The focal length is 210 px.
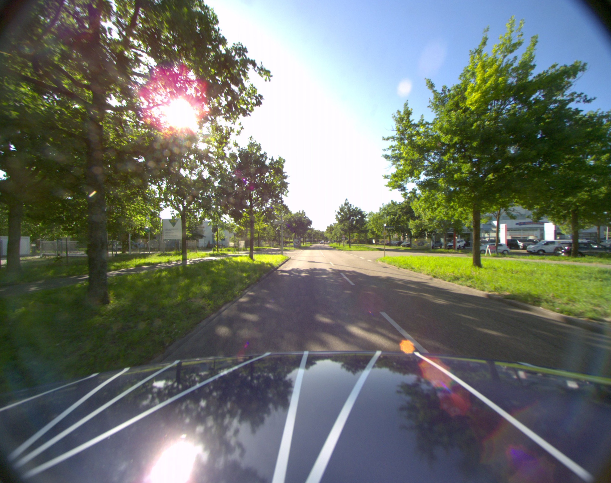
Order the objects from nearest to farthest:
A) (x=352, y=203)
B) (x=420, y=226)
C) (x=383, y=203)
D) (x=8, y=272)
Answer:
1. (x=8, y=272)
2. (x=420, y=226)
3. (x=352, y=203)
4. (x=383, y=203)

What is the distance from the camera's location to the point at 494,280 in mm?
7828

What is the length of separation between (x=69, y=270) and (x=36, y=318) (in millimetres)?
9717

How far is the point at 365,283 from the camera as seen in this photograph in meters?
8.55

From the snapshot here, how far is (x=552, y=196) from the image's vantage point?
318 inches

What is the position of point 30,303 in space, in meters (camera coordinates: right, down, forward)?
(-6.81, 1.47, 5.28)

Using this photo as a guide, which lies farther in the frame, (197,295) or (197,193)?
(197,193)

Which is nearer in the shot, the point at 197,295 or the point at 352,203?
the point at 197,295

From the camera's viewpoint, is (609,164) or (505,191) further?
(609,164)

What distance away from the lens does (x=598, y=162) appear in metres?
13.8

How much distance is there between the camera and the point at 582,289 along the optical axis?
21.7 feet

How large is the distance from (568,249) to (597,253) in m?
2.89

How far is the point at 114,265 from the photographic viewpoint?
13516 millimetres

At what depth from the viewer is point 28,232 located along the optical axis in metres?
31.3

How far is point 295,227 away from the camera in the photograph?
53.4m

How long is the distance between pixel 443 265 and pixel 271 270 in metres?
9.68

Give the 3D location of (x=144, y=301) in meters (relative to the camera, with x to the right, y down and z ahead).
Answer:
(-4.22, 1.51, 5.58)

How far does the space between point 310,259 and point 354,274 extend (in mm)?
9388

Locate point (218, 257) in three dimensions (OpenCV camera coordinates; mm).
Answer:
(-8659, 1348, 21101)

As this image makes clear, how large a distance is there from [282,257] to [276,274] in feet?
26.2

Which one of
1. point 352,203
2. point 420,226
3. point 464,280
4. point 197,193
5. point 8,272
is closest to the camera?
point 197,193

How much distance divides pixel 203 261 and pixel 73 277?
26.7 feet

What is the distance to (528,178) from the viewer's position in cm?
744
